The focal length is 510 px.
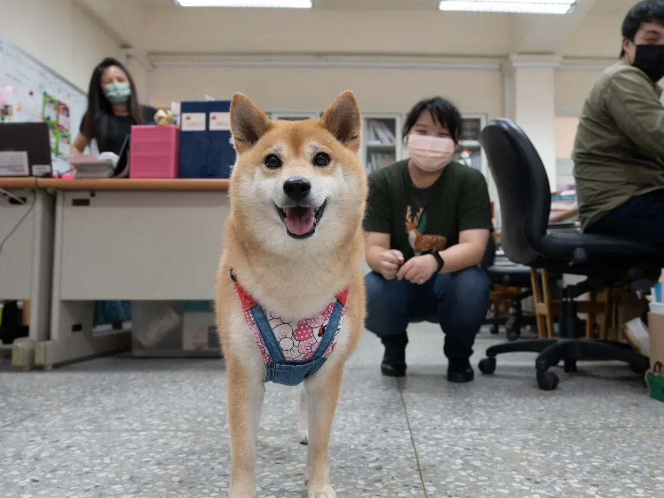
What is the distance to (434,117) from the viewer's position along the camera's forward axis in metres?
1.92

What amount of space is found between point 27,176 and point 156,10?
5.06 meters

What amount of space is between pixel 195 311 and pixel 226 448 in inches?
68.1

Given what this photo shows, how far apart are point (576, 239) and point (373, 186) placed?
2.67 ft

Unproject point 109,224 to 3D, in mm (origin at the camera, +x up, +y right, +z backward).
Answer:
(119, -1078, -2662)

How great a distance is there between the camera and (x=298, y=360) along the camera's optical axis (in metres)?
0.96

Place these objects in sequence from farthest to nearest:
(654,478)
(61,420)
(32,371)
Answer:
(32,371)
(61,420)
(654,478)

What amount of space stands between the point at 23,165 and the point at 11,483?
2.04 meters

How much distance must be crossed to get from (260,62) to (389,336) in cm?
551

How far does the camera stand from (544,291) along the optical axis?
2.79 meters

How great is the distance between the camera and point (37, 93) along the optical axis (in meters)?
4.95

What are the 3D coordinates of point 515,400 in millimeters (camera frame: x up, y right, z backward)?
(-526, 638, -1705)

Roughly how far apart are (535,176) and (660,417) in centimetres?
92

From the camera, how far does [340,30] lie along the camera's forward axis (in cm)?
677

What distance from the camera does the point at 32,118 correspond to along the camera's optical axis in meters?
4.87

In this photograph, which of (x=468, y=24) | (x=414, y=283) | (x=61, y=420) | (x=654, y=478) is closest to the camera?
(x=654, y=478)

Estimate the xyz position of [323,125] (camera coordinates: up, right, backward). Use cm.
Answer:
(25, -1, -105)

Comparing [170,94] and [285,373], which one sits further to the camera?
[170,94]

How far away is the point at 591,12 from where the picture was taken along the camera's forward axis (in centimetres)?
630

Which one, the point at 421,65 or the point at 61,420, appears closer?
the point at 61,420

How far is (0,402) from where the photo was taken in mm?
1875

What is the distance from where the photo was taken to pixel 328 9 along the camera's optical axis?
6.77 metres

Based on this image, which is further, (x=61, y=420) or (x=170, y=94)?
(x=170, y=94)
